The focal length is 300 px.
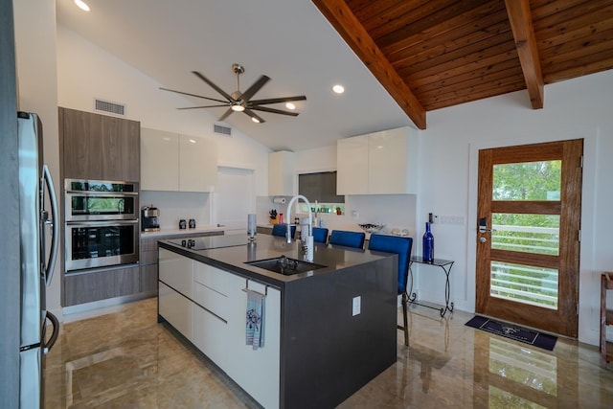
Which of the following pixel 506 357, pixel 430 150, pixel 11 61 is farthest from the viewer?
pixel 430 150

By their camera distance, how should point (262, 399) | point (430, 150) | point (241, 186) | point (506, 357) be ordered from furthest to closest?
point (241, 186) → point (430, 150) → point (506, 357) → point (262, 399)

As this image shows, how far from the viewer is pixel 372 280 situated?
7.34 ft

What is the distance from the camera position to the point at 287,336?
167 centimetres

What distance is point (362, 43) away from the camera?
2.99 m

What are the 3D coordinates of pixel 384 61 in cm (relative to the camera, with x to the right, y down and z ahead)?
(87, -160, 331)

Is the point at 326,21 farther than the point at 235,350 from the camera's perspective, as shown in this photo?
Yes

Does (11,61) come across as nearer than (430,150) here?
Yes

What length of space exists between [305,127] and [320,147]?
70cm

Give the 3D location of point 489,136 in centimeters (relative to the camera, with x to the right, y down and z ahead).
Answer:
(220, -82, 355)

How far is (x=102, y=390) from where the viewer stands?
2.19 m

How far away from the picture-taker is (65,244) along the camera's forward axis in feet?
11.3

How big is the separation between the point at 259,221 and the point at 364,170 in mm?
2794

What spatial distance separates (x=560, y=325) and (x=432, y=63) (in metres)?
3.08

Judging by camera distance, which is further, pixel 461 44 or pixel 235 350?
pixel 461 44

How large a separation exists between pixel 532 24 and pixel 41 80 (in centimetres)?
483

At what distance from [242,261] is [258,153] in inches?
165

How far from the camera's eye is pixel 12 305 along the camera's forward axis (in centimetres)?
102

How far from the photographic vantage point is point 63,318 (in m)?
3.42

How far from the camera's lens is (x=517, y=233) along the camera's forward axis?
3.39m

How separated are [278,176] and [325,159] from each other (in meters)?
1.09

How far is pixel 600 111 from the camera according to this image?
2.87 meters

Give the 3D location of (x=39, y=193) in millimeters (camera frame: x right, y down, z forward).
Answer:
(-1032, -41, 1146)
